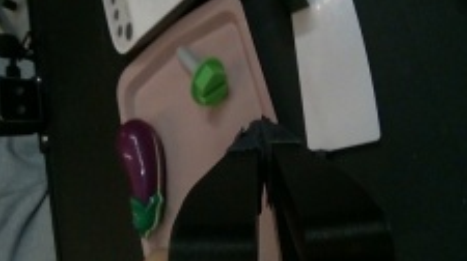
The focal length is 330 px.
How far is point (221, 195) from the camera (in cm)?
8.6
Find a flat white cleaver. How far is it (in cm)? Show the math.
Position in the image: (335, 56)
Edges: (297, 66), (365, 56)
Size in the image = sqrt((365 - 297)^2 + (66 - 56)^2) = 69 px
Actual size: about 5.2 cm
Depth = focal length * actual size / size in the image = 330 * 5.2 / 69 = 24.9 cm
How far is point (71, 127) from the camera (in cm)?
37.6
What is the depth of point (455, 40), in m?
0.226
